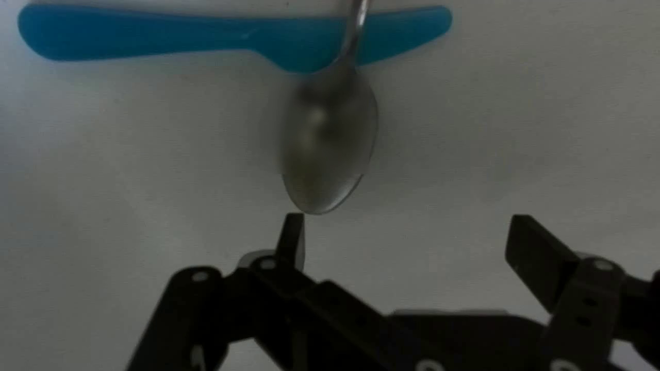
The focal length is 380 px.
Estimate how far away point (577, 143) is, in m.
0.18
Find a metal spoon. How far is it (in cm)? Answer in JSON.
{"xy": [331, 124], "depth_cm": 16.7}
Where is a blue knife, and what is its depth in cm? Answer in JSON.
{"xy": [72, 32], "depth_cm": 15.6}
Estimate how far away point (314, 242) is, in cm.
20.8
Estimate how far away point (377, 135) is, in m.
0.18
